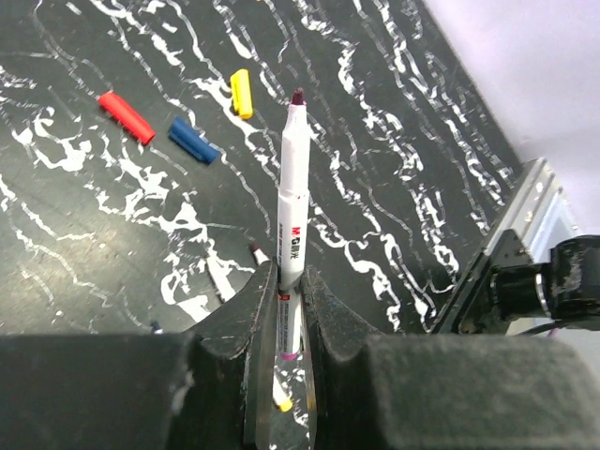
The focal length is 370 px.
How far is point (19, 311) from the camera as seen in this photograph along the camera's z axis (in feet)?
0.69

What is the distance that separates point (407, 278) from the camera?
0.38 m

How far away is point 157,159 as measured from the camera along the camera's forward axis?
0.27 metres

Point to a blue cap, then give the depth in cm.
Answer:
(193,141), 28.0 cm

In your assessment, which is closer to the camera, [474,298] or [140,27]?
[140,27]

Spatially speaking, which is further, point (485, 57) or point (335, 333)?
point (485, 57)

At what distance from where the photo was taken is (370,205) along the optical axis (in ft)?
1.24

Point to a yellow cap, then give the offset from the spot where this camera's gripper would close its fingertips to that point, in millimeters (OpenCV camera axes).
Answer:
(242,93), offset (-42, -134, 166)

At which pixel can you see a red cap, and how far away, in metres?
(124, 106), 0.258 metres

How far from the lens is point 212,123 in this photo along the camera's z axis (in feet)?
1.00

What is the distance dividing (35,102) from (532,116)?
645 mm

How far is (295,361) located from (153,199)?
0.547 feet

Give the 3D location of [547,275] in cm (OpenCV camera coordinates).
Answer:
(27.8, 5.2, 39.8)

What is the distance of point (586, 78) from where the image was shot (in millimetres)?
505

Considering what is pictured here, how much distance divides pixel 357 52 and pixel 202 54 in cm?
19.5

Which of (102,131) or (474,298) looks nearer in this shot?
(102,131)

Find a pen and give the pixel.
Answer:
[292,201]

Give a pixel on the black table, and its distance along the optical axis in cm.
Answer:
(422, 187), 42.9 cm

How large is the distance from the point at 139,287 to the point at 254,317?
0.18 m

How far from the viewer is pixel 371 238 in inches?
14.50

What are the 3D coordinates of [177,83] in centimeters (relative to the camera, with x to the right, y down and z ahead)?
(-9.3, -11.6, 29.5)

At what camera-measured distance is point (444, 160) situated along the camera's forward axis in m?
0.47
